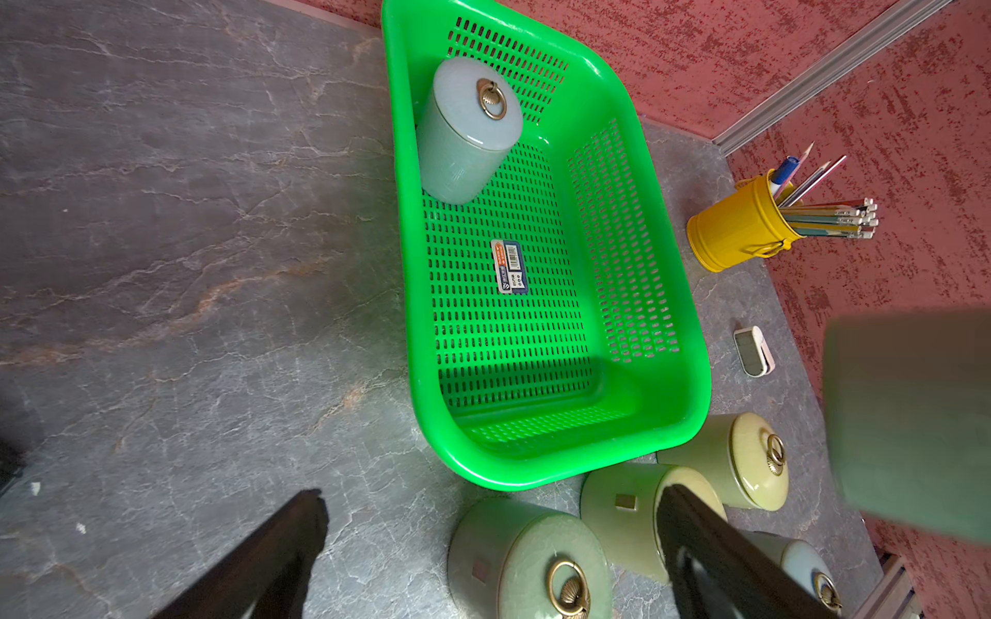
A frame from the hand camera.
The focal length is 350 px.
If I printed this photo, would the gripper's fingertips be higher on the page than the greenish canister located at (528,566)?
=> Yes.
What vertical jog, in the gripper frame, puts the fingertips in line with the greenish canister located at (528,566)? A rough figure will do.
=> Go 5 in down.
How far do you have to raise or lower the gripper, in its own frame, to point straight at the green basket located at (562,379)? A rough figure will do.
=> Move the gripper 5 in down.
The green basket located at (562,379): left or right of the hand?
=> From what I can see, right.
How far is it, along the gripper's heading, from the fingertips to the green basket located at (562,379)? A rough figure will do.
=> That'd be 9 in.
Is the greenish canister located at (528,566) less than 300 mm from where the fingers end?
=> yes
